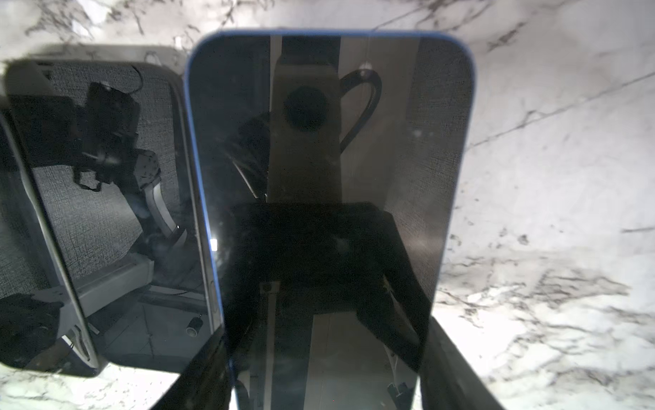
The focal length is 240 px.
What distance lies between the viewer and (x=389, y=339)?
0.08 metres

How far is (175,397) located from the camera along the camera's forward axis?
0.199 feet

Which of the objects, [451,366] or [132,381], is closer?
[451,366]

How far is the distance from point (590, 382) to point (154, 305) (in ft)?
0.74

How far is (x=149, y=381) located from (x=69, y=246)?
9.5cm

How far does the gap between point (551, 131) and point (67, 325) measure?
24.3cm

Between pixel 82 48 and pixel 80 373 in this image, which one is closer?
pixel 82 48

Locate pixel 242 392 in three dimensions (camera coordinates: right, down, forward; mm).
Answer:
(-30, 61, 84)

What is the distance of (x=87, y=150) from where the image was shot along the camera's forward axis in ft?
0.30

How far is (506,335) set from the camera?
125mm

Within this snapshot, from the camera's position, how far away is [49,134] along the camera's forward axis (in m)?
0.09

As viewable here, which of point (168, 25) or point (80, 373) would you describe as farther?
point (80, 373)

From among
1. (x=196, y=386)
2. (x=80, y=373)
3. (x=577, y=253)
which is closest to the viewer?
(x=196, y=386)

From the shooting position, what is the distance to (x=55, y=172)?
0.312ft

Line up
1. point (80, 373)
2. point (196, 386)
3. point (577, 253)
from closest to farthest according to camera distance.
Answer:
1. point (196, 386)
2. point (577, 253)
3. point (80, 373)

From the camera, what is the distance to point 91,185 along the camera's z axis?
97 millimetres

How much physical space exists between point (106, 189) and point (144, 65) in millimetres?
52

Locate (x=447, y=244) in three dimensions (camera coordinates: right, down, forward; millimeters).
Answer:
(53, 16, 110)

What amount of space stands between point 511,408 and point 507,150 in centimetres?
13.8

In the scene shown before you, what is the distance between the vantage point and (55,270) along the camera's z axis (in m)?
0.11

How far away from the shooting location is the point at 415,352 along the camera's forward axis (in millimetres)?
84

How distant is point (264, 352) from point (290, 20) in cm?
10.9

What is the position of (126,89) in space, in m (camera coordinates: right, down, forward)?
(-0.074, -0.040, 0.083)
